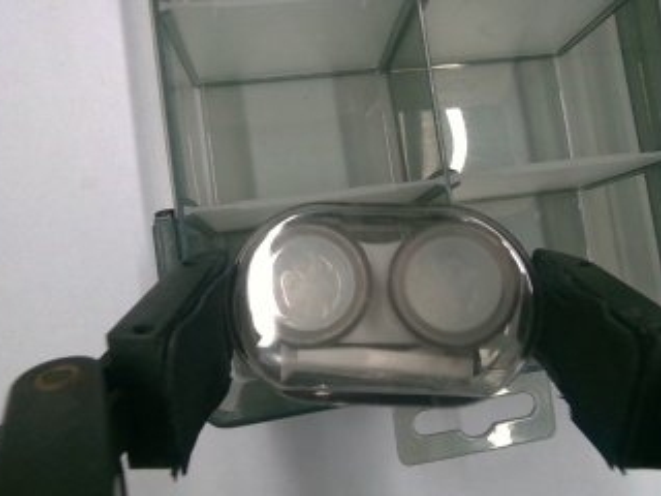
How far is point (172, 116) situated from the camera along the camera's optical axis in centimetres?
10.6

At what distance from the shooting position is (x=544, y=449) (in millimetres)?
149

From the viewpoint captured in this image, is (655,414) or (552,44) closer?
(655,414)

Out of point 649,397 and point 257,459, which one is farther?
point 257,459

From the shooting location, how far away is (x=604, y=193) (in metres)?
0.15

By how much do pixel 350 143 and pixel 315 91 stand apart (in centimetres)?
2.1

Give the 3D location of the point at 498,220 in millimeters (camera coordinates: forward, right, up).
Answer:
(152, 57, 10)

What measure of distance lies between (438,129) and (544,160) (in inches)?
2.53

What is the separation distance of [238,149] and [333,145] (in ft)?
0.10

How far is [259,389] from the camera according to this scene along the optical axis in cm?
10.1

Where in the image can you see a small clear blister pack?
(383, 304)

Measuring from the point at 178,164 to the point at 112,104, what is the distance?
57 millimetres

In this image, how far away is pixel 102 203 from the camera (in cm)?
14.1

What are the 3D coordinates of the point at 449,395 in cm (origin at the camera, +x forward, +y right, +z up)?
(7.4, 2.0, -2.5)

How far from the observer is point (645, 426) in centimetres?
6.4

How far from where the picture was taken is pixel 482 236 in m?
0.08

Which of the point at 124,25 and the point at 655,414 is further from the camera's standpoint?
the point at 124,25

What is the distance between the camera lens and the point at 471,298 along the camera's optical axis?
0.08m
